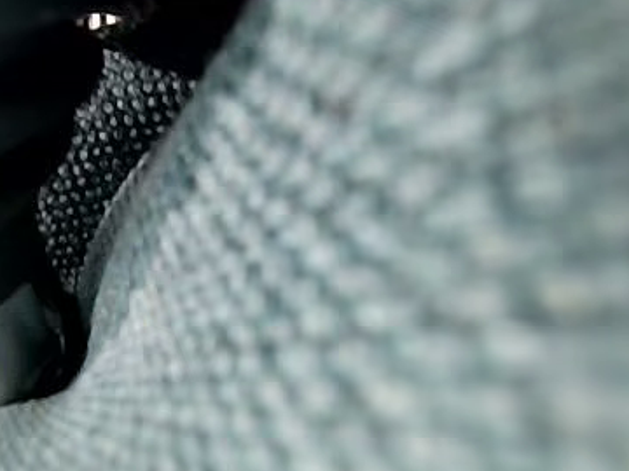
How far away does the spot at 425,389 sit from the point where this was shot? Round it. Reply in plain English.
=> Maybe 0.03 m.
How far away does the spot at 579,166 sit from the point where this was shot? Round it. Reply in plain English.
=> The spot at 579,166 sits about 0.03 m away.
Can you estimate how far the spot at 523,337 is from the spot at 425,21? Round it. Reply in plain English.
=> About 0.02 m, straight-line.
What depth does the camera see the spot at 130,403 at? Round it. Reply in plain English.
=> 0.04 m.
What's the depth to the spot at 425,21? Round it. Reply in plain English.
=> Close to 0.03 m.
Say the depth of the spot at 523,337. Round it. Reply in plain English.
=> 0.03 m, roughly.
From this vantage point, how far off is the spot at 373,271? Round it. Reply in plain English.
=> That's 0.03 m.
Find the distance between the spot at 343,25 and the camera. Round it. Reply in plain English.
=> Somewhere near 0.04 m.
